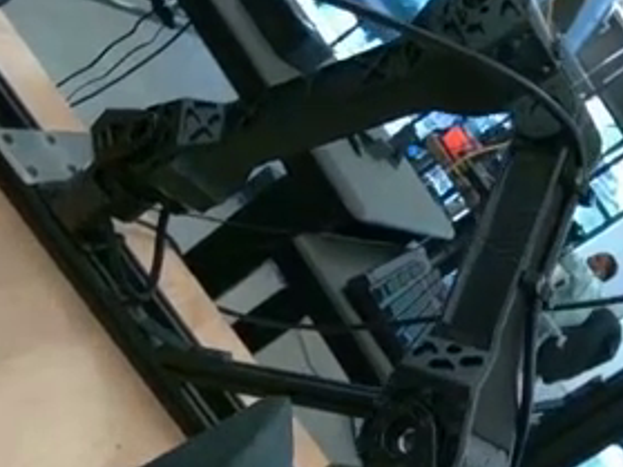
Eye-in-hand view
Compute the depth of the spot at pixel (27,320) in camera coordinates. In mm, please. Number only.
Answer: 528
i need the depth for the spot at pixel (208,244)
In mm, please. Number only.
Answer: 955
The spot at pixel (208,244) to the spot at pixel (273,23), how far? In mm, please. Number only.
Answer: 315
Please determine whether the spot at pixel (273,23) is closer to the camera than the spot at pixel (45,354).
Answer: no
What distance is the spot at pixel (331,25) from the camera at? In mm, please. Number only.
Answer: 1060
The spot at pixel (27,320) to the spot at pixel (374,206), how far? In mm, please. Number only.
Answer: 537
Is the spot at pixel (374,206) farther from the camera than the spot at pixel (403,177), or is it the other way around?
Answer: spot at pixel (403,177)
